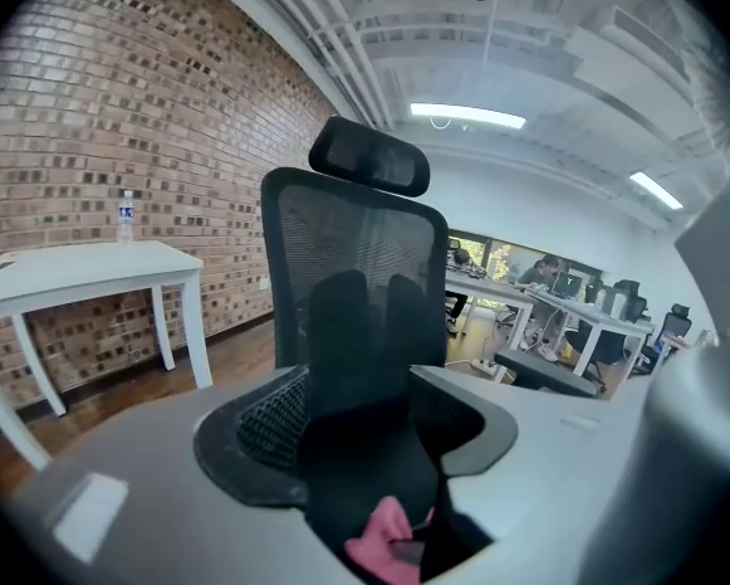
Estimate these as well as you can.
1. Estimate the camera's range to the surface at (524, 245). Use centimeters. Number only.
271
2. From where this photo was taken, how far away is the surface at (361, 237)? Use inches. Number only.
17
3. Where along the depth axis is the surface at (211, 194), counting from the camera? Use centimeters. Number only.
87
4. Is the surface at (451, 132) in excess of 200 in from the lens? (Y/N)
N
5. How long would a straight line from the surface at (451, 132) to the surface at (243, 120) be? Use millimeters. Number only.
2562
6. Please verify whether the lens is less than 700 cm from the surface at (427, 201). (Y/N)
Y
